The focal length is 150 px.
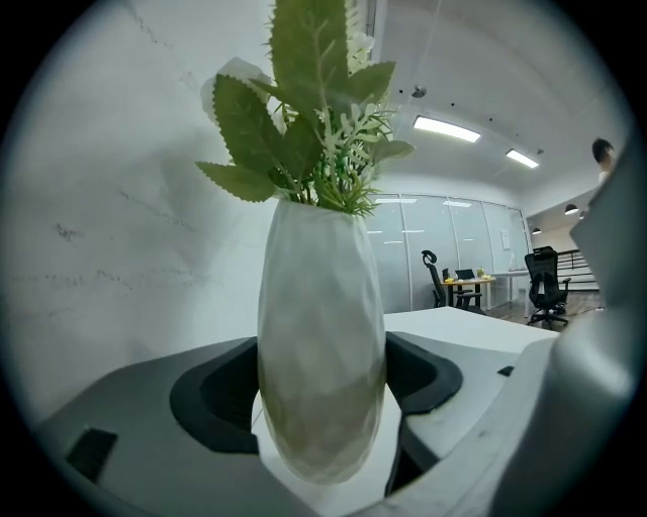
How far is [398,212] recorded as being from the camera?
9.700 feet

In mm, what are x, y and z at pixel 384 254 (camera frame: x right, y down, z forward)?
(1196, -76, 2904)

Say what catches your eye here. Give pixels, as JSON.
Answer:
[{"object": "leaves", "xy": [302, 110]}, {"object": "pale faceted vase", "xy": [321, 343]}]

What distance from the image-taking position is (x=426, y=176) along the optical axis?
2.970 metres

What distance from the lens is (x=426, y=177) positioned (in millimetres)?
2969

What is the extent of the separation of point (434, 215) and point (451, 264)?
1.126 meters

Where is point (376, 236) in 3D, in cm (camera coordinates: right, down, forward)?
(105.1, -44.4, 295.8)

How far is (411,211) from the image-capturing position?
2930 mm

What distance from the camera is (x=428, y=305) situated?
2703 mm

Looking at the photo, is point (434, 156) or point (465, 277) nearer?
point (465, 277)

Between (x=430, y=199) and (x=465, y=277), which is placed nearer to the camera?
(x=465, y=277)

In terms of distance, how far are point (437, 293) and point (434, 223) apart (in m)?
2.049

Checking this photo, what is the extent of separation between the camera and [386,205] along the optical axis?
3.002 metres

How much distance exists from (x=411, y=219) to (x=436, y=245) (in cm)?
76.8

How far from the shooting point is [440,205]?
113.67 inches

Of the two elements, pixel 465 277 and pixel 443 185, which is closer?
pixel 465 277

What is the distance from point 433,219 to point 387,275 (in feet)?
5.378

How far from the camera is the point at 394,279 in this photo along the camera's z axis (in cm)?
282.8
